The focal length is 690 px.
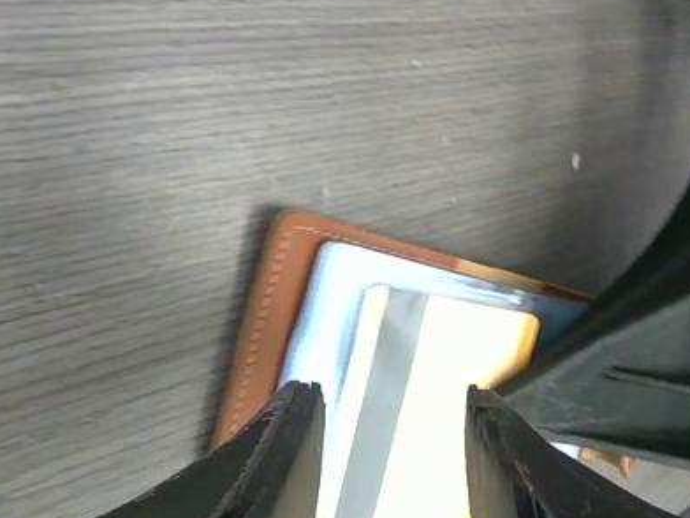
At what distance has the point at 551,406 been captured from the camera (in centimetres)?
19.5

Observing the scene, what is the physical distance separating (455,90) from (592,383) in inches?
3.68

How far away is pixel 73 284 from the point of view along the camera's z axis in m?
0.150

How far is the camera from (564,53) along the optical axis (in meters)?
0.224

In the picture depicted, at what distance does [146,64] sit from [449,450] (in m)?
0.130

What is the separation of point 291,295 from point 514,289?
0.237 ft

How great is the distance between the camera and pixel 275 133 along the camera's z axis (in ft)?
0.561

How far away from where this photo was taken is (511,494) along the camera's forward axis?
83 millimetres

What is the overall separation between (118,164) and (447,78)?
0.095 meters

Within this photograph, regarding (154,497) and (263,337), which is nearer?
(154,497)

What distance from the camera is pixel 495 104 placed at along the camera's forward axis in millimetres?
210

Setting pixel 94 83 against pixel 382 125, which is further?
pixel 382 125

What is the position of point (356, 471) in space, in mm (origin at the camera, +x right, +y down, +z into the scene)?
(3, 59, 188)

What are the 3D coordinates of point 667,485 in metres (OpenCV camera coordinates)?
(0.156, 0.109, 0.313)

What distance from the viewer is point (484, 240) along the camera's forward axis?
21.8 centimetres

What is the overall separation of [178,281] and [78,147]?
0.036 meters

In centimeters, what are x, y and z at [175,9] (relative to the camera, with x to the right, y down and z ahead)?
(-3.5, -5.2, 15.4)

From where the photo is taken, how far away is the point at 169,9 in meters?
0.153

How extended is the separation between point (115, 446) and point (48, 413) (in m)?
0.017

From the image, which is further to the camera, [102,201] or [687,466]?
[687,466]

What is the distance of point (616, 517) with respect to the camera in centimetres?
7.0

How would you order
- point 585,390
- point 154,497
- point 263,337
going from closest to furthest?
point 154,497 → point 263,337 → point 585,390

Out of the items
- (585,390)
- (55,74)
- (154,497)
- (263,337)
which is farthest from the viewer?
(585,390)
